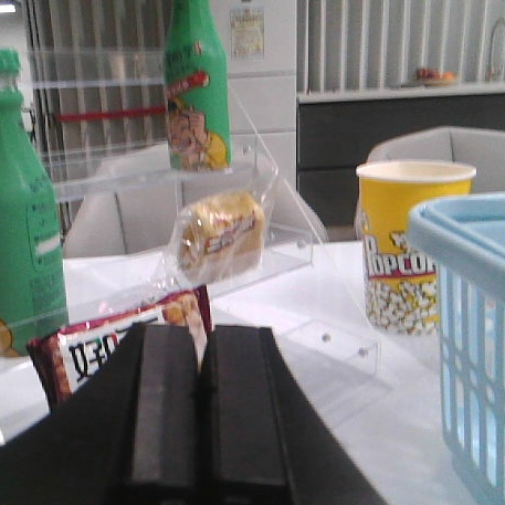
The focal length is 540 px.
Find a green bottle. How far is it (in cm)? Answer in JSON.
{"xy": [6, 199], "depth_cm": 35.1}
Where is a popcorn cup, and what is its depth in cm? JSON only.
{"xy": [401, 279], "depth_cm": 58.5}
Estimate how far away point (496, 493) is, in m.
0.339
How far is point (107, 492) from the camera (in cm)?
6.5
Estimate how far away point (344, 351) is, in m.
0.576
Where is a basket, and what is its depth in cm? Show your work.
Position in the image: (490, 227)
Edge pixels: (481, 195), (481, 504)
Size in the image = 504 - 195 = 309 px
Real size ~ 21.2 cm
Depth = focal length * real size / size in the image = 540 * 21.2 / 309 = 37.0 cm
